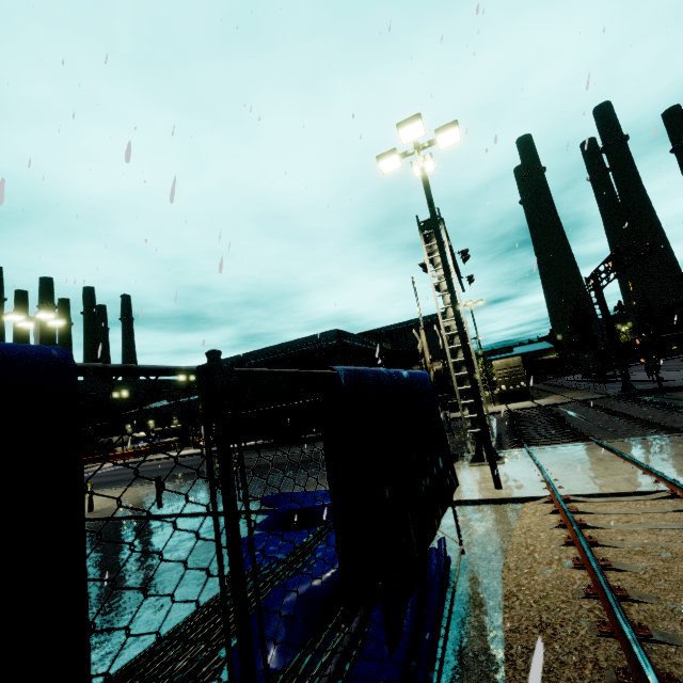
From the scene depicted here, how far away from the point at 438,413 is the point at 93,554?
1039 centimetres

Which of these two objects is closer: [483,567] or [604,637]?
[604,637]

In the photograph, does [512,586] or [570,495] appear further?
[570,495]

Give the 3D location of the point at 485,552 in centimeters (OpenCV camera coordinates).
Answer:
(247, 363, 588)

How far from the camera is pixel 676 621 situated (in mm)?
3516

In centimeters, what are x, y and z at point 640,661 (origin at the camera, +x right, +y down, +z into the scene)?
(252, 269, 288)

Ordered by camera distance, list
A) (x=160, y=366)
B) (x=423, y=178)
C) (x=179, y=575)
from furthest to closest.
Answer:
1. (x=423, y=178)
2. (x=179, y=575)
3. (x=160, y=366)

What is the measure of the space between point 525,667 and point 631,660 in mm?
916

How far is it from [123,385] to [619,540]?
269 feet

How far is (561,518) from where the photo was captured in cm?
647

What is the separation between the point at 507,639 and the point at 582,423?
16342mm

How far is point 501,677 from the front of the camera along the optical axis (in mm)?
3400

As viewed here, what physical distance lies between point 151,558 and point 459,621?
759 cm

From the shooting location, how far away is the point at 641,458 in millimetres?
8992

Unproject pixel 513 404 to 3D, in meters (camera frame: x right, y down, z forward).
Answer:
(14.98, 5.52, 29.67)

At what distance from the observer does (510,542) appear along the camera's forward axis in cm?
605

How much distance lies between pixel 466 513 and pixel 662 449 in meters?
6.32

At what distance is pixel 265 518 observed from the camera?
1005 cm

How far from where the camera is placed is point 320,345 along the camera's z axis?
1455 inches

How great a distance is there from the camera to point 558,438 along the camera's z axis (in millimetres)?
14000

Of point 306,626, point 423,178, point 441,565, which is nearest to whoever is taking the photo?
point 306,626

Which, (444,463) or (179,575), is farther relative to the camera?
(179,575)

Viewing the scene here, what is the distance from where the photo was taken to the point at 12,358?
81 centimetres
